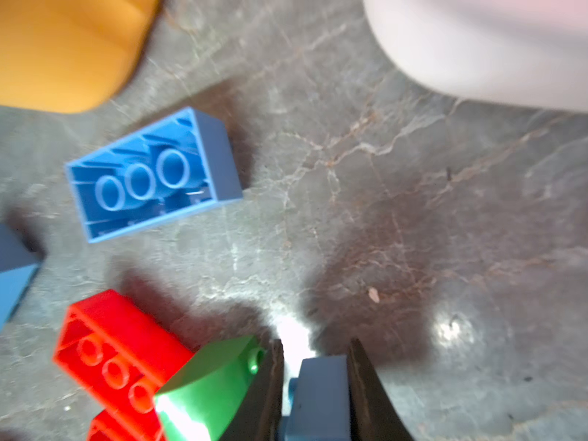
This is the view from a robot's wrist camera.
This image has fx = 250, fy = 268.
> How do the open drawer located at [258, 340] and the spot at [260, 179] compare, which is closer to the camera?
I don't see the open drawer anywhere in the frame.
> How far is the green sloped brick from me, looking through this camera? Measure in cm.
10.1cm.
